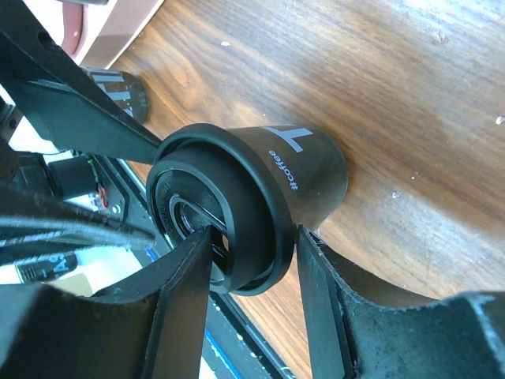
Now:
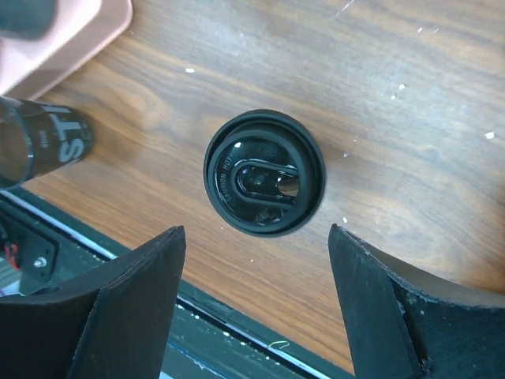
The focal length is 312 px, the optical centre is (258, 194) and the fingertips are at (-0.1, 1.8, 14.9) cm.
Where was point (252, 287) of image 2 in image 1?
[265, 306]
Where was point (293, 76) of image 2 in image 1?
[338, 63]
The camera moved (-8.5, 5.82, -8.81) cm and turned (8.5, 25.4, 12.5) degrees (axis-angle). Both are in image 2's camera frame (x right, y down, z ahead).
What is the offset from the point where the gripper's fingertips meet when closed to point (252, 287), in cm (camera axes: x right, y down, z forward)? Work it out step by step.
In image 1: (265, 306)
Lens distortion: small
Corrected for the turn = (265, 306) rotated by (-8.5, -25.4, -12.5) degrees = (150, 385)
Shift in x = 150 - 252 = -102 px
Pixels from centre = 150 - 258 = -108 px
Depth = (focal length · move right - pixels from centre · move ahead) / shift = (312 · (-8.5) - (-108) · (-8.81)) / (-102) = (-2652 - 951.48) / (-102) = -3603.48 / (-102) = 35.3 cm
Right of the camera = (x - centre x) · depth / focal length = (252 - 258) · 35.3 / 312 = -0.7 cm
Down from the camera = (y - centre y) · depth / focal length = (287 - 194) · 35.3 / 312 = 10.5 cm
Offset = (right, down, depth) - fingertips = (-0.7, 10.5, 35.3) - (-0.1, 1.8, 14.9) = (-0.6, 8.7, 20.4) cm
Between the fingers? no
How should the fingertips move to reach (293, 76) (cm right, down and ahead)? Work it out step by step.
In image 1: (338, 63)
Lens distortion: small
Corrected for the turn = (338, 63) rotated by (-8.5, -25.4, -12.5) degrees = (173, 116)
Shift in x = 173 - 293 = -120 px
Pixels from centre = 173 - 258 = -85 px
Depth = (focal length · move right - pixels from centre · move ahead) / shift = (312 · (-8.5) - (-85) · (-8.81)) / (-120) = (-2652 - 748.85) / (-120) = -3400.85 / (-120) = 28.3 cm
Right of the camera = (x - centre x) · depth / focal length = (293 - 258) · 28.3 / 312 = 3.2 cm
Down from the camera = (y - centre y) · depth / focal length = (76 - 194) · 28.3 / 312 = -10.7 cm
Offset = (right, down, depth) - fingertips = (3.2, -10.7, 28.3) - (-0.1, 1.8, 14.9) = (3.3, -12.5, 13.4) cm
Between the fingers? no
